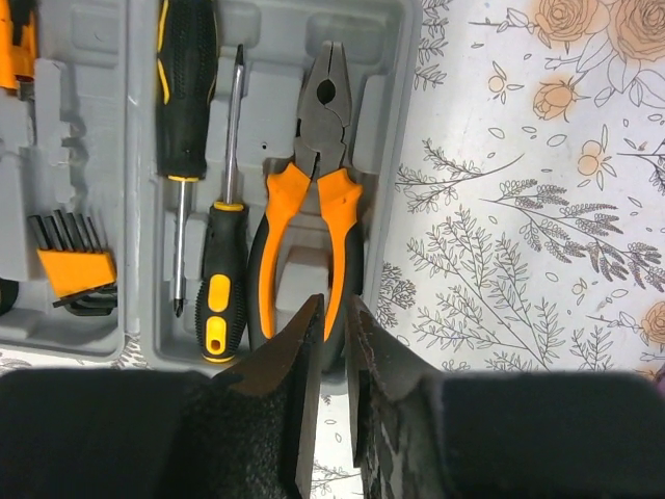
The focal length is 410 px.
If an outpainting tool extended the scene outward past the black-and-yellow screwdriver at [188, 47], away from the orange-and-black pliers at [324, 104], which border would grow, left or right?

Left

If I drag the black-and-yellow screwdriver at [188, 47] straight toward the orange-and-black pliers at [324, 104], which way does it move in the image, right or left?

Right

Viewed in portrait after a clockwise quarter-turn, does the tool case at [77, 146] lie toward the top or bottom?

Top

